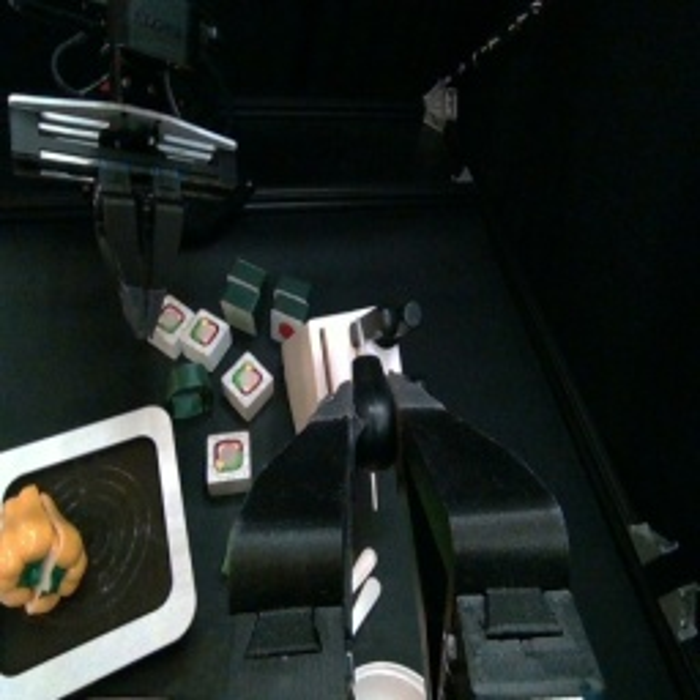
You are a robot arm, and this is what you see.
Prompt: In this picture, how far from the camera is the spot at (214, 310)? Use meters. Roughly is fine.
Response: roughly 0.47m

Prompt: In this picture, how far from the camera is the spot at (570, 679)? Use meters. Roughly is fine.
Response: roughly 0.07m

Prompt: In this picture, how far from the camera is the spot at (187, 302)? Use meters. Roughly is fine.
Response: roughly 0.47m

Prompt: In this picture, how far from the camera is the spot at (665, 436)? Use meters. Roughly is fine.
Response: roughly 0.39m

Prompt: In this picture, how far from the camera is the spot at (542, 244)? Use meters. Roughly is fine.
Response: roughly 0.51m

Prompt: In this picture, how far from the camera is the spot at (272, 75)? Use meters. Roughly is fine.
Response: roughly 0.60m

